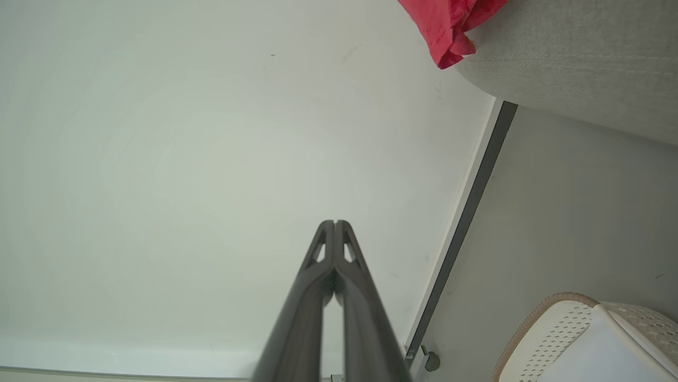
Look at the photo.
Q1. In this photo, does the seat @ (572,63) lie less than 90 millimeters from the point the shot was taken from?
A) No
B) Yes
A1. A

Q2. In this photo, does the clothing @ (450,24) lie less than 300 millimeters from the point the shot was taken from?
A) Yes
B) No
A2. A

Q3. In this photo, does pixel (596,245) lie less than 200 millimeters from the point the shot was taken from?
A) No
B) Yes
A3. A

Q4. In this photo, does pixel (407,39) lie less than 1000 millimeters from the point the shot was taken from?
A) No
B) Yes
A4. B

Q5. In this photo, does pixel (130,24) lie less than 300 millimeters from the point the shot was taken from?
A) No
B) Yes
A5. A

Q6. In this photo, does pixel (185,34) lie less than 360 millimeters from the point the shot was taken from?
A) Yes
B) No
A6. B

